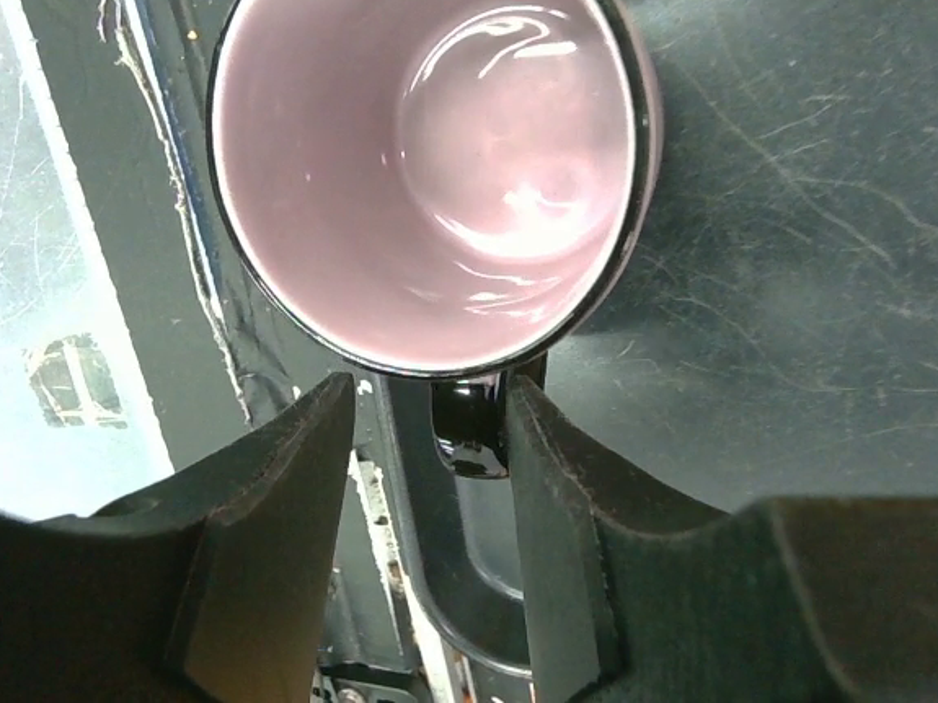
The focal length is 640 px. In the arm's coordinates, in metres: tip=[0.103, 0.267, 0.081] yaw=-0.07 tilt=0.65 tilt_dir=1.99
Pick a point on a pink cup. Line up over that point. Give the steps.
Pink cup: at (436, 123)
Going straight down, the gripper lands at: (427, 390)
Offset right in the image: about -0.007 m
Offset up in the image: about 0.060 m
Image right, in the arm's axes = (cos(yaw), sin(yaw)) = (cos(-0.07), sin(-0.07)) = (0.998, -0.070)
Image up, in the arm's axes = (-sin(yaw), cos(yaw)) = (0.070, 0.998)
Move = offset right * image right + offset up * image up = -0.007 * (0.998, -0.070) + 0.060 * (0.070, 0.998) = (-0.003, 0.060) m
Goal = tip + move = (0.103, 0.267) + (-0.003, 0.060) = (0.100, 0.327) m
Length of the move = sqrt((-0.003)^2 + 0.060^2) = 0.060 m
Lined up already (within 0.02 m)? 0.060 >= 0.02, so no
